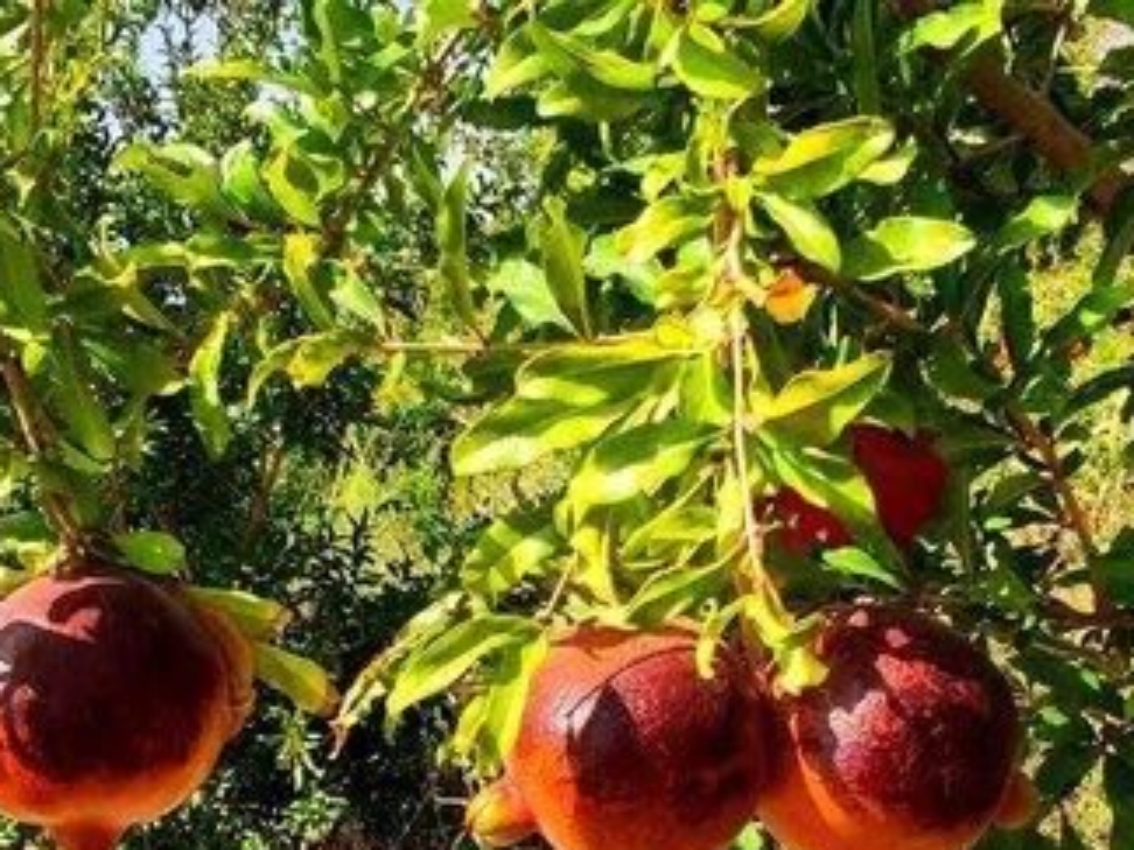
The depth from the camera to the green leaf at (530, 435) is 76.7 cm.
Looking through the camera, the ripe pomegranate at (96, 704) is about 81.5 cm away.
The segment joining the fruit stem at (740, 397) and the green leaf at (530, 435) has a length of 8.8 cm.
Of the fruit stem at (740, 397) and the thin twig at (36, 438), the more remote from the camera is the thin twig.
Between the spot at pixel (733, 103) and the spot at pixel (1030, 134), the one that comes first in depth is the spot at pixel (733, 103).
